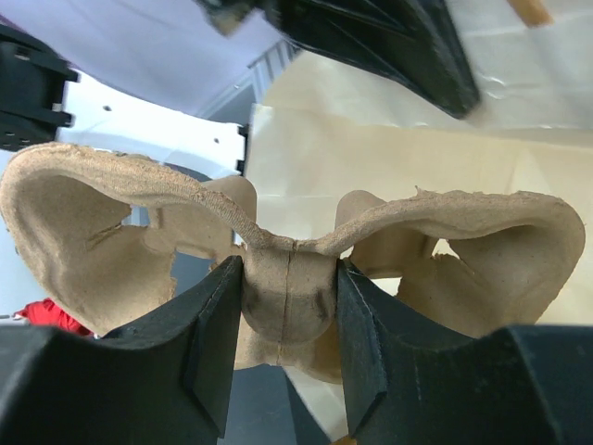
> which one closer to camera, the surface at [487, 360] or the pulp cup carrier at [287, 287]?
the surface at [487, 360]
> What depth does the camera see the surface at [451, 278] at?
6.0 inches
> Checking: how far is the surface at [358, 34] from my camera right now?
5.3 inches
> is the surface at [146, 136] closer than 32 inches to the camera
Write 1 for yes and 0 for no.
1
> What's the camera's distance to the surface at [47, 111]?
13.0 inches
> Can you measure the surface at [389, 215] to the pulp cup carrier at [287, 287]?
1.7 inches
> From this vantage point, how far off is the surface at [389, 215]?
4.5 inches
